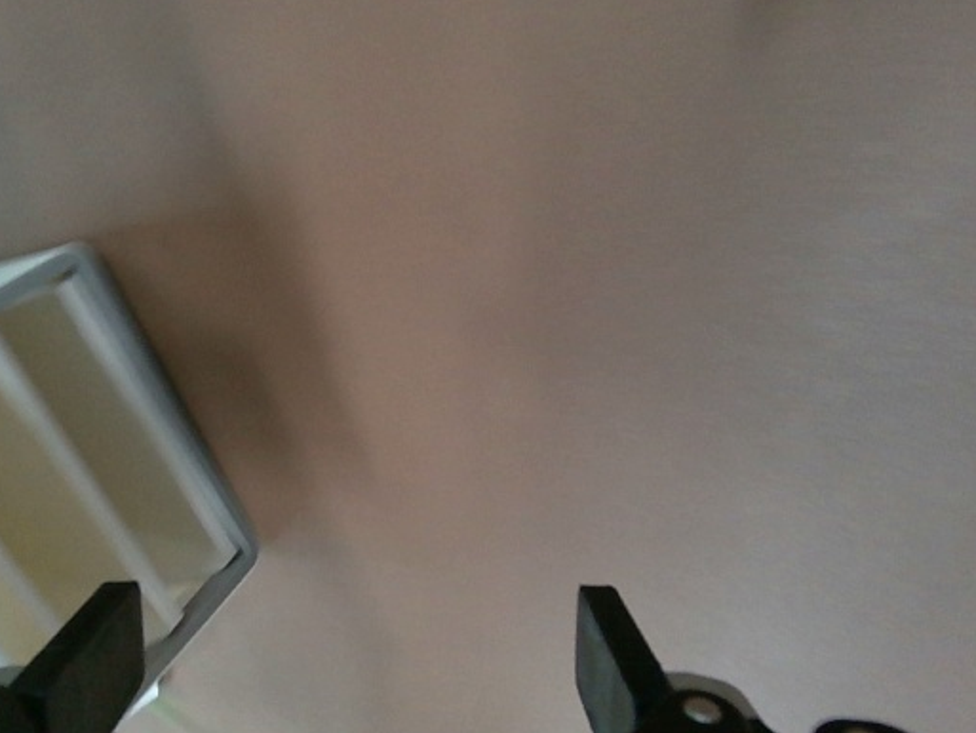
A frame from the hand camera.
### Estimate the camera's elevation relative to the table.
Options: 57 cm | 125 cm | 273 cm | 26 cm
26 cm

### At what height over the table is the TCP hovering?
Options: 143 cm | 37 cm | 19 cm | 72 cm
19 cm

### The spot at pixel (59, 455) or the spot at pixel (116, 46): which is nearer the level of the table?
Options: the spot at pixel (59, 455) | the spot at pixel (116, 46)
the spot at pixel (116, 46)

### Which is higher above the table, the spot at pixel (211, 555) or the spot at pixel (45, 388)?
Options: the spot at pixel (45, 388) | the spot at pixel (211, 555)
the spot at pixel (45, 388)

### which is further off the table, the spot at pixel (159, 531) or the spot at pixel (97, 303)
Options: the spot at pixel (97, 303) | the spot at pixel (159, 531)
the spot at pixel (159, 531)

